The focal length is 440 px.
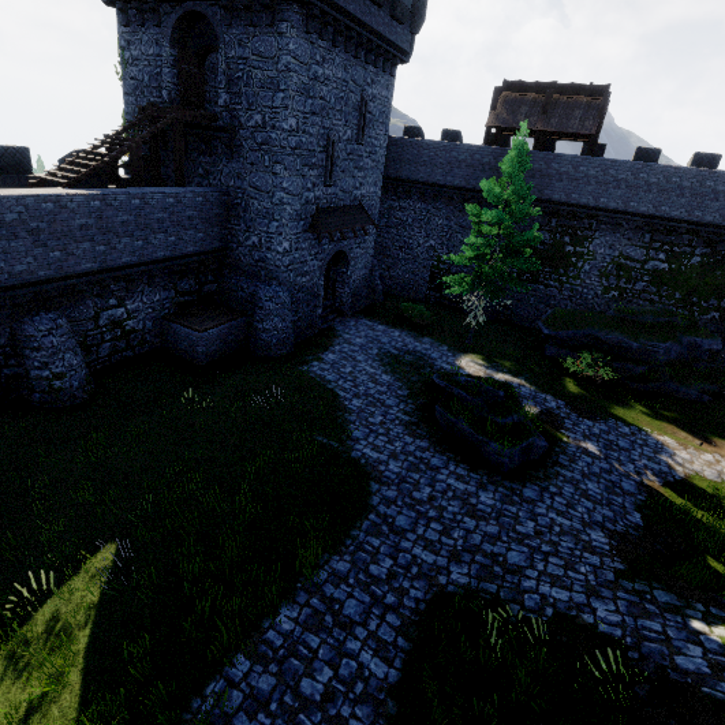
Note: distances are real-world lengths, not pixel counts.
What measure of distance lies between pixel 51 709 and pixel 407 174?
1150 inches

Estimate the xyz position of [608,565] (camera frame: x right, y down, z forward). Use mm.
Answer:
(5527, 4538, 10198)

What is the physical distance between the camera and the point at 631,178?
23.4 m

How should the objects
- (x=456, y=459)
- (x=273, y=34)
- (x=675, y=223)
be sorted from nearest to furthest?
(x=456, y=459)
(x=273, y=34)
(x=675, y=223)

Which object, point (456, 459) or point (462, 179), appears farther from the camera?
point (462, 179)

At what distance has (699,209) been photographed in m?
22.6

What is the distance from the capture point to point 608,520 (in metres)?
12.5

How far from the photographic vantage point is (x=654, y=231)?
2415cm

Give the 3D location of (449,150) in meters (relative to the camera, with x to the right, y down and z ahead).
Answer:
(5.55, -13.47, 26.96)

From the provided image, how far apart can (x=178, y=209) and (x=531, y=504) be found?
16401 mm

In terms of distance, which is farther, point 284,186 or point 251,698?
point 284,186

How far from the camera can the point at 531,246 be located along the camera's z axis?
89.5ft

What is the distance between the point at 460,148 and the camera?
26626 millimetres

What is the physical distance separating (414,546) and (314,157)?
52.9 ft

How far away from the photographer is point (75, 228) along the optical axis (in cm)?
1387

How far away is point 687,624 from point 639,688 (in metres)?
1.90

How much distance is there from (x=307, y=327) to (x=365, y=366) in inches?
167

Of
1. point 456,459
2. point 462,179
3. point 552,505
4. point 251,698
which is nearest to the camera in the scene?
point 251,698

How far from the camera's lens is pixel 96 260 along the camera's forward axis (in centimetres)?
1482

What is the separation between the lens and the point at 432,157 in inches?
1086

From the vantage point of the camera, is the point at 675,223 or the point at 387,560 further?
the point at 675,223

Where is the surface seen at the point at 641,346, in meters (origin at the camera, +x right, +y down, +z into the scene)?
(13.51, -0.86, 21.32)

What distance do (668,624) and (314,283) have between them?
18.3 meters
